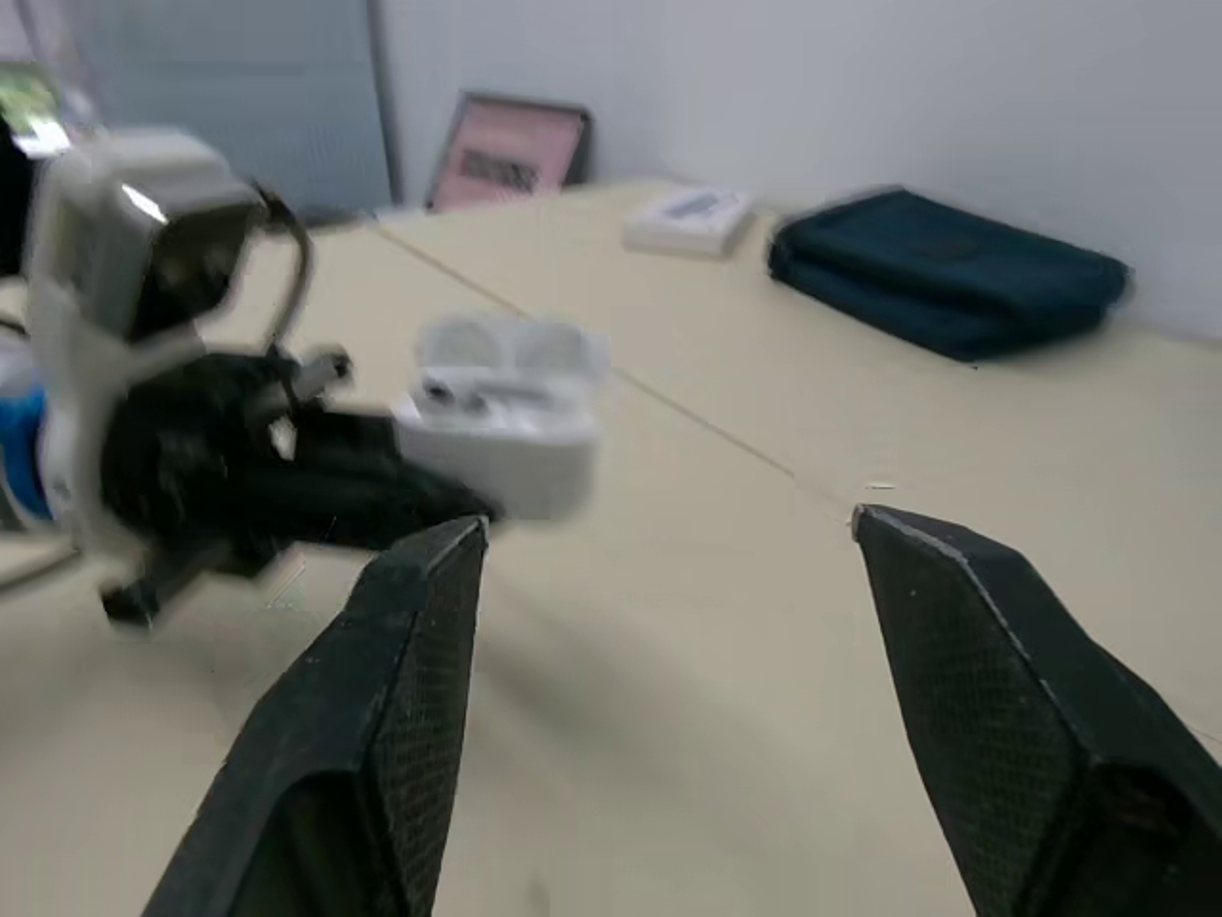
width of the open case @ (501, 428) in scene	6 cm
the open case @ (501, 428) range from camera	19 cm
